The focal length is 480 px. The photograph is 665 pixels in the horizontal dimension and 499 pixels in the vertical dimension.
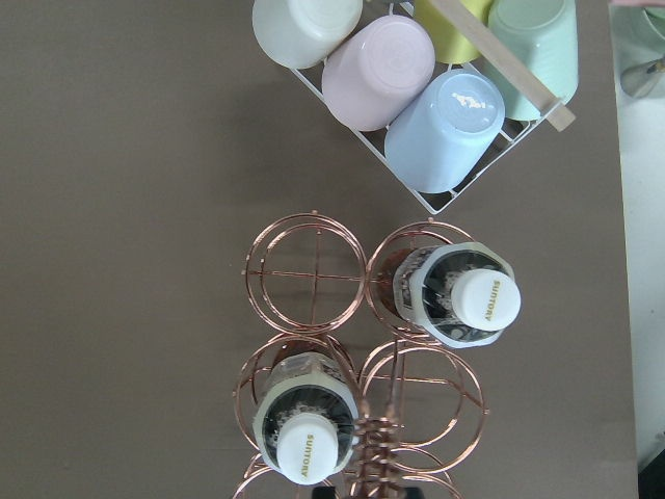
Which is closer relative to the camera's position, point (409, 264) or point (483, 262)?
point (483, 262)

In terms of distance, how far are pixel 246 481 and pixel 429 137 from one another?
14.29 inches

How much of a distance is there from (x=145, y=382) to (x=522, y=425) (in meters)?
0.374

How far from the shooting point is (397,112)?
36.6cm

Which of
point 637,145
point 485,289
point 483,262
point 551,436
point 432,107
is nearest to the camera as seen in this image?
point 485,289

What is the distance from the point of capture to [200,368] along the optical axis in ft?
1.579

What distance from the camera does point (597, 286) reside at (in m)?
0.480

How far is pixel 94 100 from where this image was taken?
0.496 m

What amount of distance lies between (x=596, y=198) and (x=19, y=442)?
24.68 inches

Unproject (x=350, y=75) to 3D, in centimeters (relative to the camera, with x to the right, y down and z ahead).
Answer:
(1.3, -12.8, 35.1)

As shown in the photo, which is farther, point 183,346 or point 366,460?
point 183,346

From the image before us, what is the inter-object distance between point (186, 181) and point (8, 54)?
0.231 meters

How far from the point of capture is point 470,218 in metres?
0.486

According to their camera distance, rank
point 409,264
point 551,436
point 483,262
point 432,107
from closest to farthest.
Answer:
point 483,262, point 432,107, point 409,264, point 551,436

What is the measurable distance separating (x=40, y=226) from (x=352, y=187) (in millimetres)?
320

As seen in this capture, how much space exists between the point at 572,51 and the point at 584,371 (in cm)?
30.1

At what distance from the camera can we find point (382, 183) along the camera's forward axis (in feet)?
1.604

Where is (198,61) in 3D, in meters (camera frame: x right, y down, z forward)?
(-0.138, -0.196, 0.498)

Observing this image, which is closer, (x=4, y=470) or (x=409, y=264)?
(x=409, y=264)

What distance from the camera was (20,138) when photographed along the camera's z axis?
0.495 metres

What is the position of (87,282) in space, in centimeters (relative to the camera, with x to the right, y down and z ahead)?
(-24.7, 3.0, 48.7)

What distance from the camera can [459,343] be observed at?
30.5 centimetres

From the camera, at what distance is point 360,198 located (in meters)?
0.489
